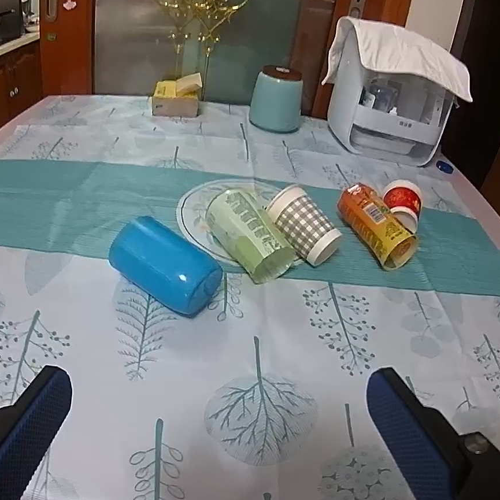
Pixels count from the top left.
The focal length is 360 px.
Of the two upright gridlines in a rule-of-thirds overlay, which one, right or left, is closer to the red cup at (401,198)? Format: JSON
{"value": "right"}

Would the blue cup at (165,265) need a longer hook than the red cup at (401,198) to pull it in to the camera? Format: JSON
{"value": "no"}

A pointer held at the red cup at (401,198) should indicate the checked cup at (303,231). Which way in the image does it aim horizontally, right or left? Format: JSON
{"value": "left"}

In a vertically flipped version of this photo, is the blue cup at (165,265) on the right or left? Format: JSON
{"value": "left"}

If the green cup at (250,233) is tapped gently on its left side as the camera sees it, so it shifts a bit, are the blue cup at (165,265) and the green cup at (250,233) further apart or closer together afterwards? Format: JSON
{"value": "further apart"}

